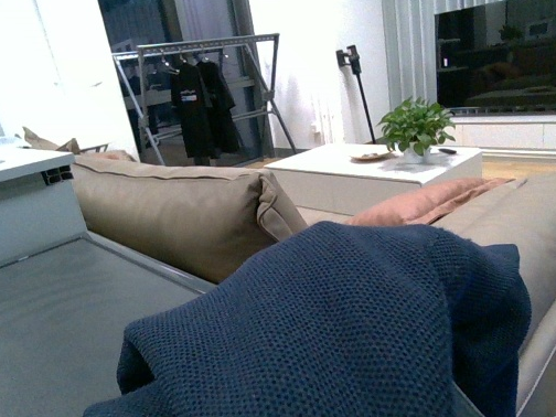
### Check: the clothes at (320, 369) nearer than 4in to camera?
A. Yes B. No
A

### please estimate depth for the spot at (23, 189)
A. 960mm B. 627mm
B

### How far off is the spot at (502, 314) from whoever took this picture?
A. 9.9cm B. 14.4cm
A

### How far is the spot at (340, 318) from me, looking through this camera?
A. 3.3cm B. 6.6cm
B

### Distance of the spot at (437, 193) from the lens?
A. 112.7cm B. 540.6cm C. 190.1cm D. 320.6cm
A

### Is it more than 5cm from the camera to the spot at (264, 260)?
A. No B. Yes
B

